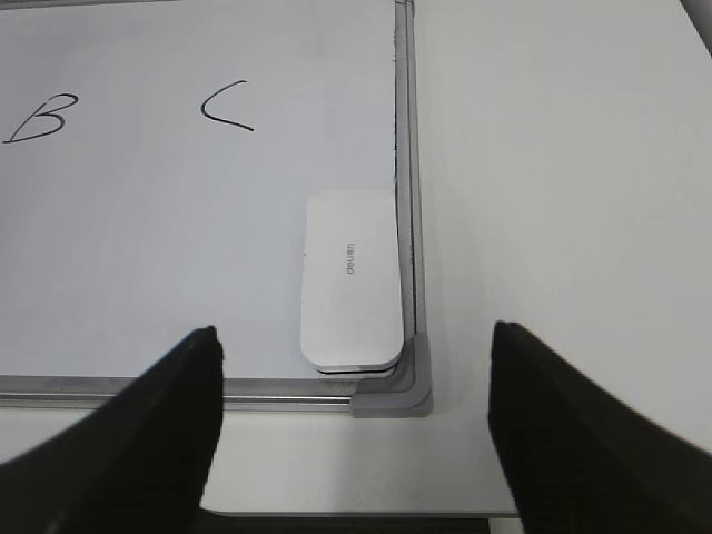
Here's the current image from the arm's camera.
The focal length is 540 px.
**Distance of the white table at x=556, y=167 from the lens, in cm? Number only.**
42.9

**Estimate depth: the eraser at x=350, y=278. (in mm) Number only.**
352

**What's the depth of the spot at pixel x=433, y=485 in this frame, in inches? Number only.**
11.9

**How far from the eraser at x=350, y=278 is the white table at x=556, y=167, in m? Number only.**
0.196

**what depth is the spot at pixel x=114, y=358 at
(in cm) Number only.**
35.1

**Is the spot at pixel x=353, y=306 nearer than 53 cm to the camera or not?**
yes

